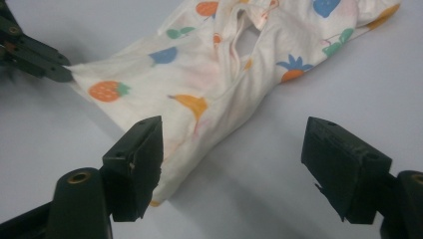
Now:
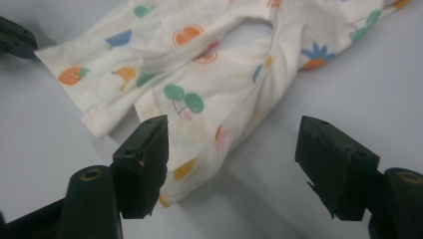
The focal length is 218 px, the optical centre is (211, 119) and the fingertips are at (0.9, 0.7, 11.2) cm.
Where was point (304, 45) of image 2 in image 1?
[281, 57]
